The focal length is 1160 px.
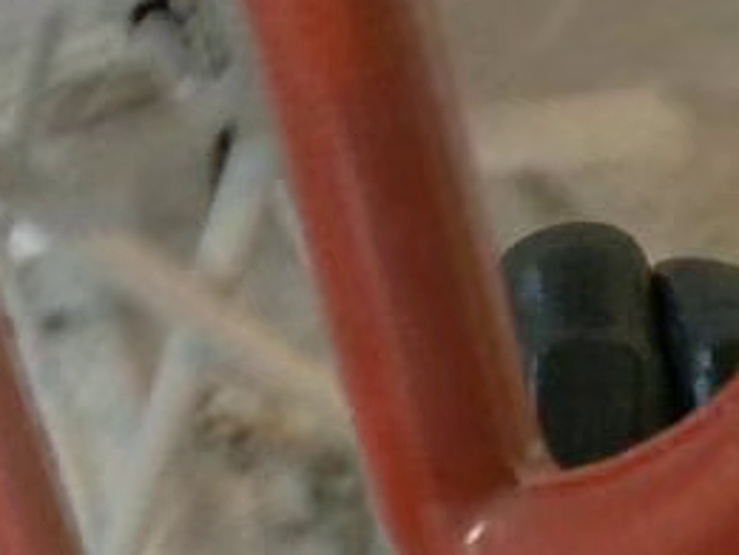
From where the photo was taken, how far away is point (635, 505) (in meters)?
0.065

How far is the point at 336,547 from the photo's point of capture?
89.6cm

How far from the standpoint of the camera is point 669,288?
0.288 feet

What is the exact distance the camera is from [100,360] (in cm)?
102.3

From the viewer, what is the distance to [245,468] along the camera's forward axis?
3.113 feet
